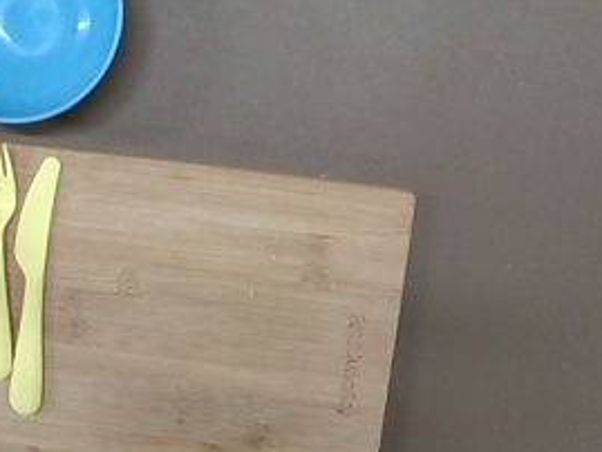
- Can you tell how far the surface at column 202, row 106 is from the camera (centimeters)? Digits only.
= 56.7
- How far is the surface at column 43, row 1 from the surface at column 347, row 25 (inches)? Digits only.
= 7.7
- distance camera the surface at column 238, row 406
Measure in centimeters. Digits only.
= 57.6
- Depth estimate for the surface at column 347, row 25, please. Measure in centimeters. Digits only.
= 56.4
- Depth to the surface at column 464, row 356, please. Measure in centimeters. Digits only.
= 58.9
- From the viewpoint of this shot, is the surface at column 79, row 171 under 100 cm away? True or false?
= True.
